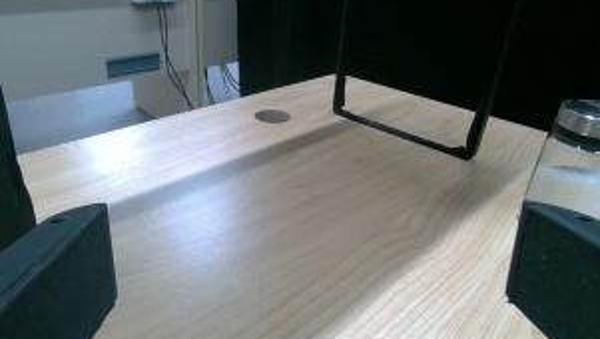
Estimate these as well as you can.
Input: What's the range from the camera to pixel 252,66?
Output: roughly 180.0 centimeters
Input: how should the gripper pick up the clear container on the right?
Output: grip it gently around its sides and keep it upright so it doesn't slip or spill.
Input: Does pixel 565,70 lie farther from the camera than pixel 152,96?
Output: no
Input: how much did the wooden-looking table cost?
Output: i can't tell its price from a photo.
Input: What's the depth of the small round grommet at 270,116 in this frame?
Output: roughly 71.2 centimeters
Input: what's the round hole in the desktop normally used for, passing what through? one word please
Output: cables
